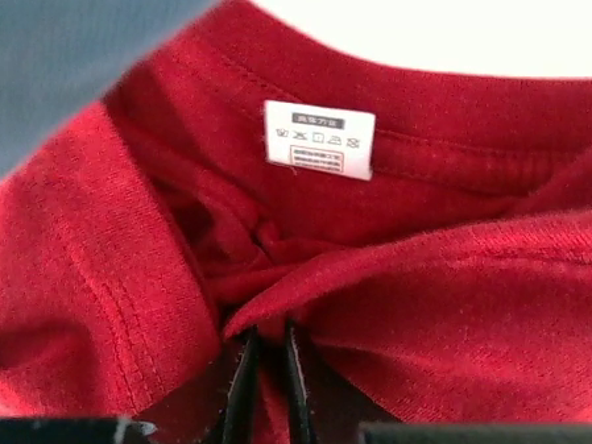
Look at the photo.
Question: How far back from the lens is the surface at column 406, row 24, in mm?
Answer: about 133 mm

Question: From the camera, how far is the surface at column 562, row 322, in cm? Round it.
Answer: about 12 cm

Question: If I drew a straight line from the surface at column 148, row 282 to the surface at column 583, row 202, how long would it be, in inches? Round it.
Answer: about 5 in

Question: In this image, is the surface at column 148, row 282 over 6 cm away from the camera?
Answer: yes

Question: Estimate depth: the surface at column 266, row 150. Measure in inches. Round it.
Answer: about 6 in

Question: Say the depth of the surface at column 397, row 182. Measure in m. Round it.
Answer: about 0.14 m

